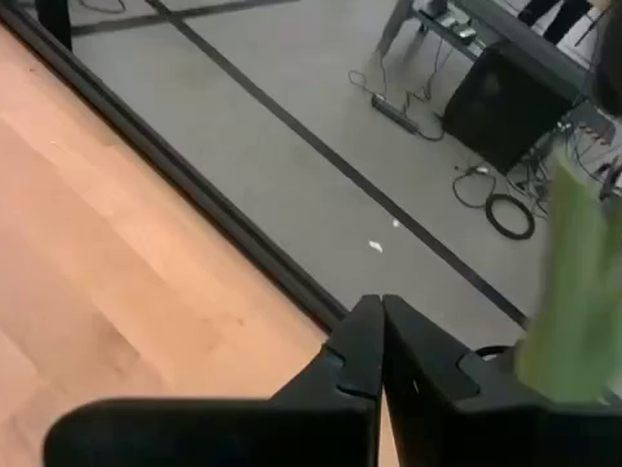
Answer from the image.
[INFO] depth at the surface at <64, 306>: 0.30 m.
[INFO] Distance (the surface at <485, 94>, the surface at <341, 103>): 0.76 m.
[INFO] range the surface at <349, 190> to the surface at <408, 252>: 0.37 m.
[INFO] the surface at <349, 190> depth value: 1.81 m.
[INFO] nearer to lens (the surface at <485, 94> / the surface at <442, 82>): The surface at <485, 94>.
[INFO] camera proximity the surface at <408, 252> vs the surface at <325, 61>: The surface at <408, 252>.
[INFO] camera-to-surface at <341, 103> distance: 2.20 m.
